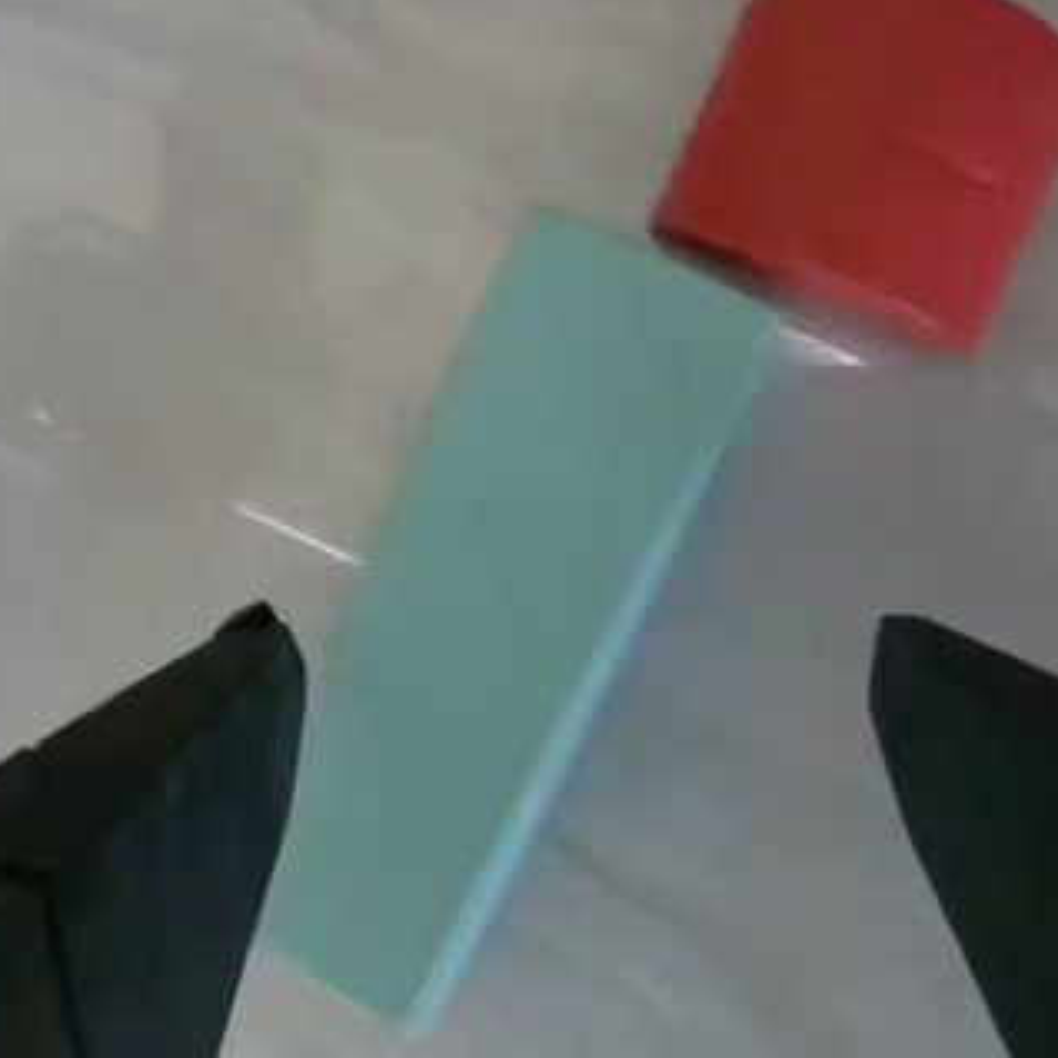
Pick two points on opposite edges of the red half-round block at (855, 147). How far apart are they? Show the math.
Actual size ≈ 3.5 cm
Endpoints: (714, 83), (1032, 227)
Apparent size = √((1032 − 714)² + (227 − 83)²) = 349 px
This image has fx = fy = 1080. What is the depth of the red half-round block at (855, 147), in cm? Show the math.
Depth = focal length × actual size ÷ apparent size = 1080 × 3.5 ÷ 349 = 10.8 cm
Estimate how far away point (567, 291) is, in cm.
11.5
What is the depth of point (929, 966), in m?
0.119
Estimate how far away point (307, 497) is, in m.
0.139
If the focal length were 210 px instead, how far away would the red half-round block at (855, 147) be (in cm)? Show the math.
Depth = focal length × actual size ÷ apparent size = 210 × 3.5 ÷ 349 = 2.1 cm
